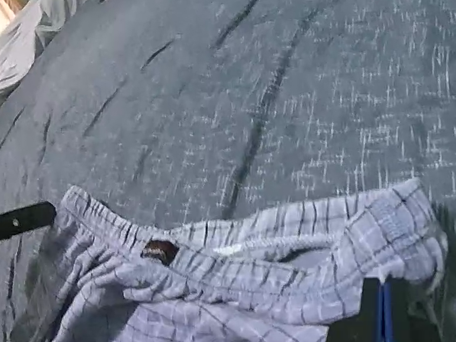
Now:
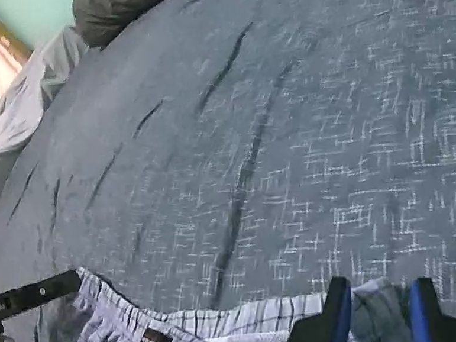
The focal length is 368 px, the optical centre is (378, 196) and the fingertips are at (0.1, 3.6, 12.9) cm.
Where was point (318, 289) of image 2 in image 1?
[343, 195]
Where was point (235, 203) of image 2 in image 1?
[256, 122]
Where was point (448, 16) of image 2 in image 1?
out of view
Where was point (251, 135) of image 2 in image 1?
[276, 65]
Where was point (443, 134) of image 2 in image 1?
out of view
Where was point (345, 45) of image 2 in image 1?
out of view
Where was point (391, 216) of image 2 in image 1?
[418, 136]
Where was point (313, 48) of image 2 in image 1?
[337, 0]
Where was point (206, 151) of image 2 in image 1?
[223, 80]
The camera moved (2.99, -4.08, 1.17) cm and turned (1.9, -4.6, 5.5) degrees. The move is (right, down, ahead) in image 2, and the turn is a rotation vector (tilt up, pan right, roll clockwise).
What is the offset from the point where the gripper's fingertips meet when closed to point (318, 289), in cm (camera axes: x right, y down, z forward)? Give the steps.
Match in image 1: (343, 195)
Lens distortion: small
Without the rotation = (343, 195) rotated by (-1.9, 4.6, -5.5) degrees = (373, 209)
Parallax in y = 209 - 289 = -80 px
Pixels from centre = 209 - 196 = 13 px
Depth = (focal length * move down - pixels from centre * move ahead) / parallax = (368 * (-4.08) - 13 * 1.17) / (-80) = (-1501.44 - 15.21) / (-80) = -1516.65 / (-80) = 19.0 cm
Right of the camera: about -3.2 cm
Down from the camera: about 5.0 cm
From the fingertips = (right, down, depth) - fingertips = (-3.2, 5.0, 19.0) - (0.1, 3.6, 12.9) = (-3.3, 1.4, 6.1) cm
Would closing now pinch that exact spot? no
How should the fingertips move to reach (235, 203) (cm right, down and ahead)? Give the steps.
Match in image 1: (256, 122)
Lens distortion: small
Without the rotation = (256, 122) rotated by (-1.9, 4.6, -5.5) degrees = (283, 146)
Parallax in y = 146 - 203 = -57 px
Pixels from centre = 146 - 196 = -50 px
Depth = (focal length * move down - pixels from centre * move ahead) / parallax = (368 * (-4.08) - (-50) * 1.17) / (-57) = (-1501.44 - (-58.5)) / (-57) = -1442.94 / (-57) = 25.3 cm
Right of the camera: about -10.4 cm
Down from the camera: about 0.6 cm
From the fingertips = (right, down, depth) - fingertips = (-10.4, 0.6, 25.3) - (0.1, 3.6, 12.9) = (-10.5, -3.0, 12.4) cm
Would closing now pinch that exact spot? no
